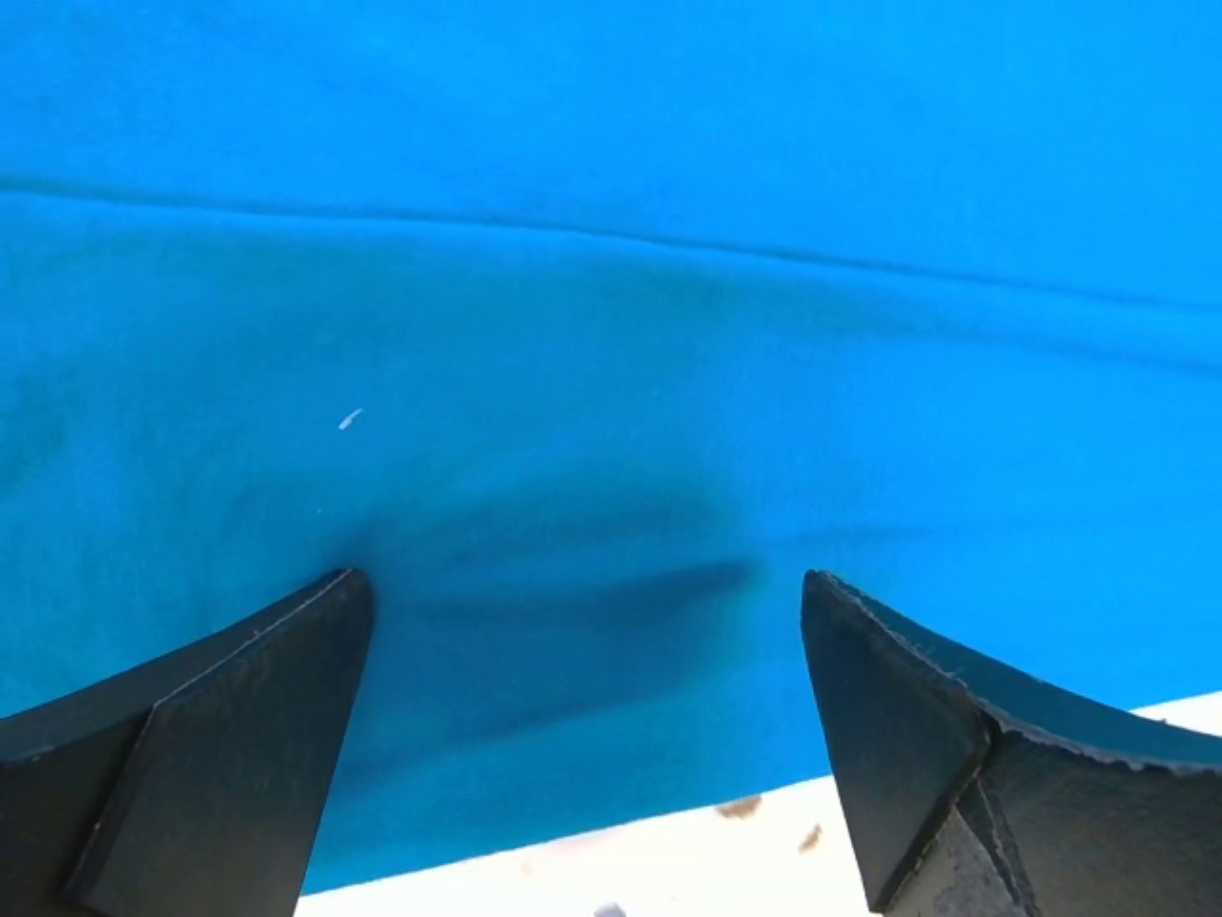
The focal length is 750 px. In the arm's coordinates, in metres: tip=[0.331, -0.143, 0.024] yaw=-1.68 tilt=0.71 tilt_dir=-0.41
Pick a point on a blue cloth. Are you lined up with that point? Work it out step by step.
Blue cloth: at (697, 304)
Where the gripper would land if lowered vertically: (570, 569)
Offset right in the picture ~ 0.027 m
Offset up in the picture ~ 0.056 m
Picture right, in the arm's axes = (cos(yaw), sin(yaw)) = (cos(-1.68), sin(-1.68)) = (-0.109, -0.994)
Picture up, in the arm's axes = (-sin(yaw), cos(yaw)) = (0.994, -0.109)
Move = offset right * picture right + offset up * picture up = 0.027 * (-0.109, -0.994) + 0.056 * (0.994, -0.109) = (0.053, -0.033) m
New position = tip + move = (0.331, -0.143) + (0.053, -0.033) = (0.384, -0.176) m
Distance to move = sqrt(0.053**2 + (-0.033)**2) = 0.062 m
Lined up (within 0.02 m)? 0.062 >= 0.02, so no
